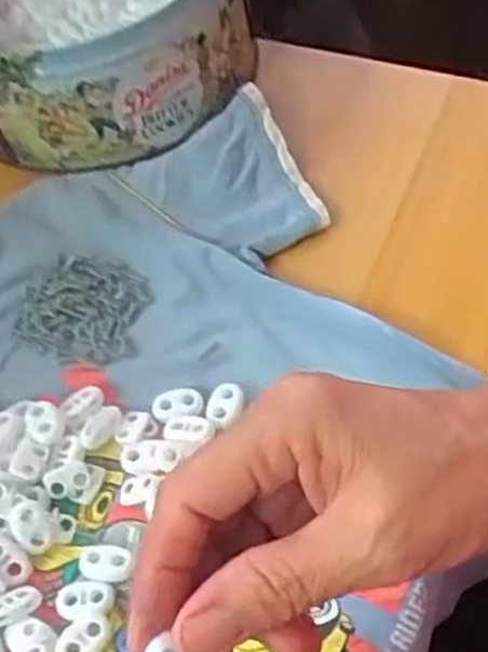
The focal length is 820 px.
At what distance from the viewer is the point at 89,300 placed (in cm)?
41.9

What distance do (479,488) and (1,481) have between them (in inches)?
8.27

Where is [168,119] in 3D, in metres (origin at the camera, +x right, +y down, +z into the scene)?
(-0.039, -0.110, 0.473)

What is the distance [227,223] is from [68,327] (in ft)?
0.320

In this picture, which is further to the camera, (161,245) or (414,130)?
(414,130)

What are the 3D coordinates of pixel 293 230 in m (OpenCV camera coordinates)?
(0.026, -0.048, 0.431)

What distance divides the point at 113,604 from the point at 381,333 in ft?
0.543

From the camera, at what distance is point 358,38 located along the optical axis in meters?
1.010

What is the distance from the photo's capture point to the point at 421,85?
19.45 inches

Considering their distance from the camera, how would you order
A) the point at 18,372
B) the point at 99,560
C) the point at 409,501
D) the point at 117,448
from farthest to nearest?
the point at 18,372 > the point at 117,448 > the point at 99,560 > the point at 409,501

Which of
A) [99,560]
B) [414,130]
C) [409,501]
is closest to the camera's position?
[409,501]

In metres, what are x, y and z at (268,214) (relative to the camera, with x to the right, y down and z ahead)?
(0.013, -0.057, 0.441)

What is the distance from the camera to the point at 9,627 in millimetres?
317

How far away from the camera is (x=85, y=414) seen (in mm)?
377

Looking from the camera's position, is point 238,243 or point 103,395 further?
point 238,243

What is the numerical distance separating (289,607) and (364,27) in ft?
2.888

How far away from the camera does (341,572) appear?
21.9 cm

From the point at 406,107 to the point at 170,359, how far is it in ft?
0.700

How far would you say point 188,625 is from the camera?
0.224 metres

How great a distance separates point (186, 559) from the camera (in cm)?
23.2

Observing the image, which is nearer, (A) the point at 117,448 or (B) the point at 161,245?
(A) the point at 117,448

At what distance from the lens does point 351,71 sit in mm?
502

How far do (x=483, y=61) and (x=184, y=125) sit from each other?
603mm
